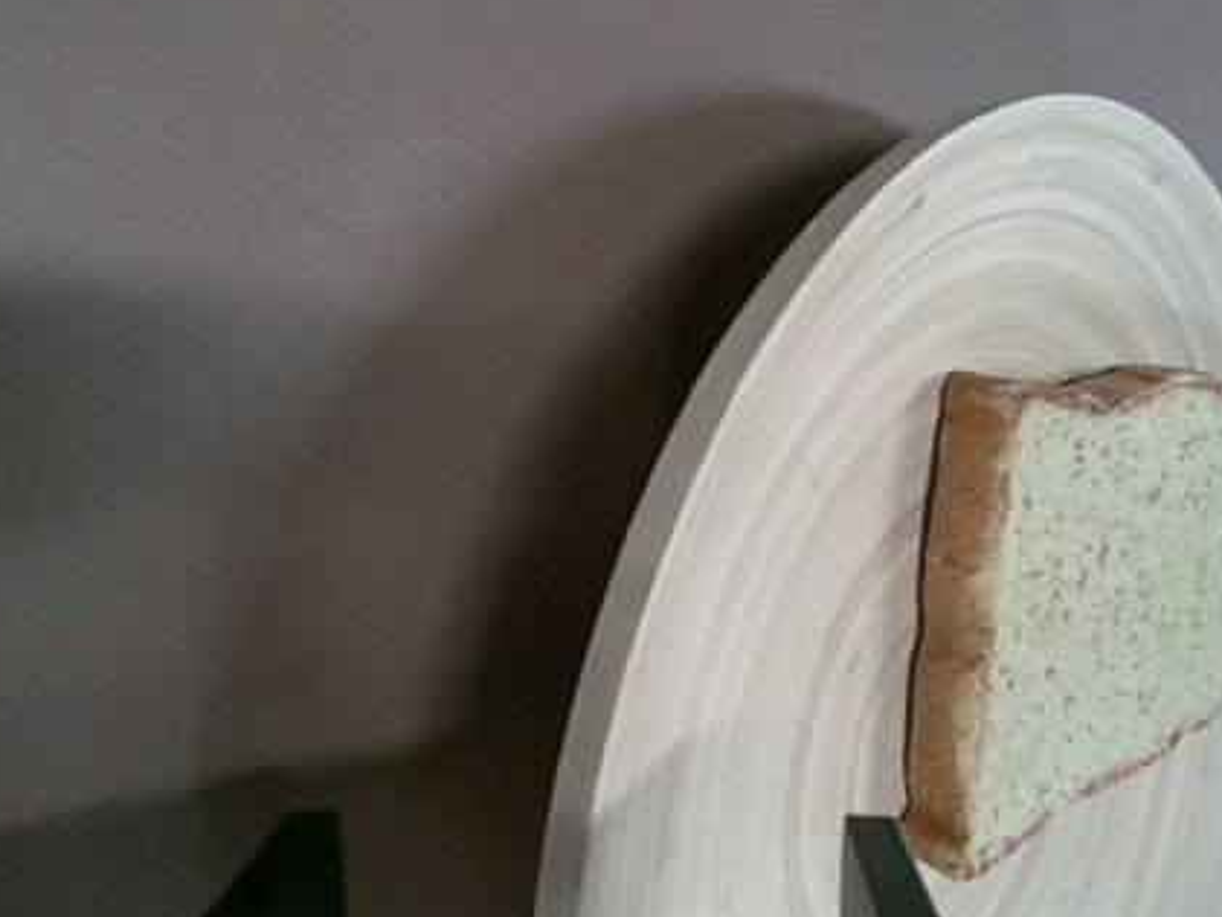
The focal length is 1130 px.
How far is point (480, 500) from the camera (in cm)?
18.6
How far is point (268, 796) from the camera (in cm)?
16.4
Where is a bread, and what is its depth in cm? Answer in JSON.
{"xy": [1101, 593], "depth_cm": 27.9}
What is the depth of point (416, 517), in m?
0.18
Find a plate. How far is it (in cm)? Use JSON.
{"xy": [793, 642], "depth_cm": 22.4}
